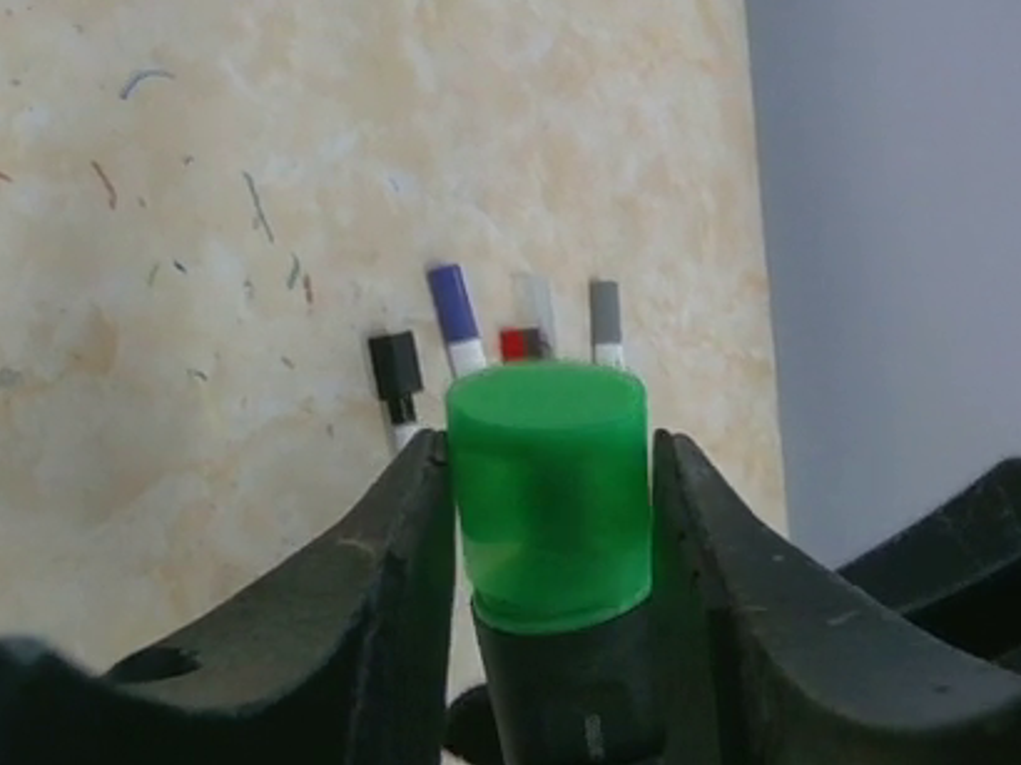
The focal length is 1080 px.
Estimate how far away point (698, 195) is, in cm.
60.6
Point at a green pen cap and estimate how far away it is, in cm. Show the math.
Location: (544, 417)
Edges: (543, 361), (559, 632)
Span in the image = √((559 - 543)² + (632 - 361)²) = 271 px
Physical span ≈ 3.6 cm
Depth = focal length · physical span / span in the image = 1080 · 3.6 / 271 = 14.3 cm
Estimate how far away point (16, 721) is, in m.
0.032
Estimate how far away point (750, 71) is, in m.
0.692
